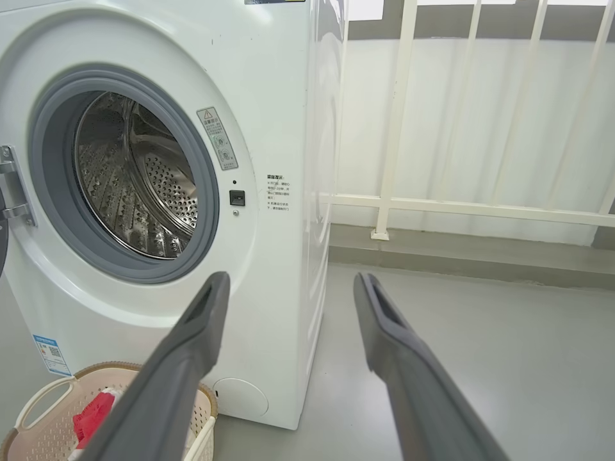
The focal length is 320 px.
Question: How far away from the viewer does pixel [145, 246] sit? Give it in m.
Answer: 0.780m.

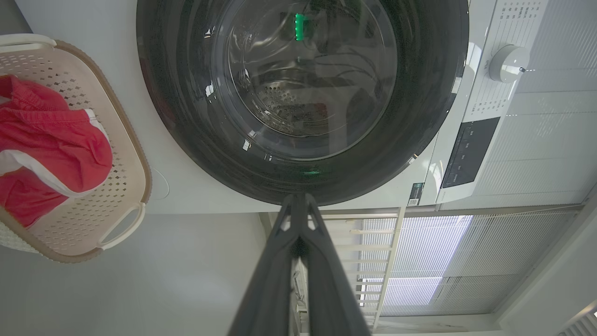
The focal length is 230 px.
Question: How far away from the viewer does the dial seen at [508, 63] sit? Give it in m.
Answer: 0.351m.

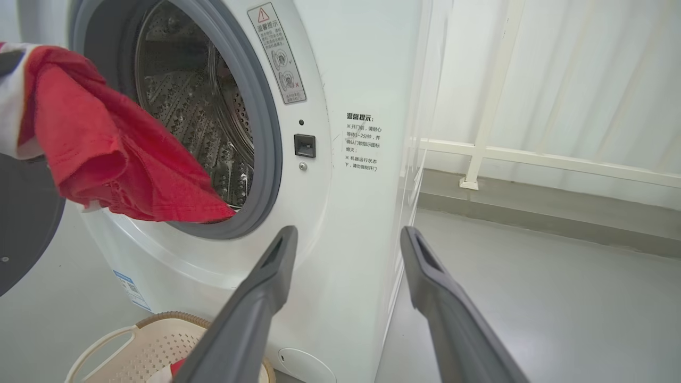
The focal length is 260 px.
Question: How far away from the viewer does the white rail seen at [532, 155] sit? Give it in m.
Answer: 1.003m.

